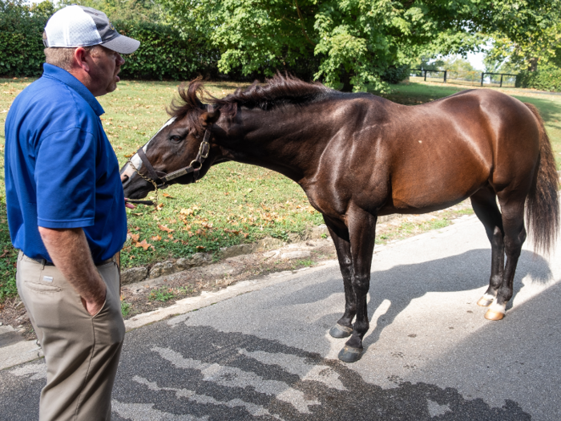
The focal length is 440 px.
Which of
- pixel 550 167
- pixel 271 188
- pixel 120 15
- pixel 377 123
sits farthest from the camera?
pixel 120 15

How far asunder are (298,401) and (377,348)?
3.28 ft

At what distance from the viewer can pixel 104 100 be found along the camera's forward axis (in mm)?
12586

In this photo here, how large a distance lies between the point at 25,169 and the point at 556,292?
189 inches

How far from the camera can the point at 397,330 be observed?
12.5 ft

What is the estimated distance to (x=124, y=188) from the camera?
303 cm

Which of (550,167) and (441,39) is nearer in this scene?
(550,167)

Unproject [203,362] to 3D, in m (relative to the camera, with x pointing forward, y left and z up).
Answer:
(3.21, 0.57, -1.11)

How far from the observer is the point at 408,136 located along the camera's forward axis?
137 inches

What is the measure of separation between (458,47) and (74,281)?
1268 cm

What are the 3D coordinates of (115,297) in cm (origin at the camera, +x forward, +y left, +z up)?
(191, 72, -38)

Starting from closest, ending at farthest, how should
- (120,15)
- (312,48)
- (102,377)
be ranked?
(102,377)
(312,48)
(120,15)

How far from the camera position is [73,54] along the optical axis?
68.1 inches

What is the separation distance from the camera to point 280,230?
230 inches

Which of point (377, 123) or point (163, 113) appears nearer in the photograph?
point (377, 123)

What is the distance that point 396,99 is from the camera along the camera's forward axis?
18.0 metres

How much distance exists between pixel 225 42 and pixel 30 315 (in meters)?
13.5

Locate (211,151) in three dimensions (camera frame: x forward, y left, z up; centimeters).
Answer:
(316, 49, 42)

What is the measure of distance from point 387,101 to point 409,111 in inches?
8.5

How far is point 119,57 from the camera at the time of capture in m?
1.97

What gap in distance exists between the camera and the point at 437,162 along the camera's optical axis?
3.58 metres

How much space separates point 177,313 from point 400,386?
79.4 inches
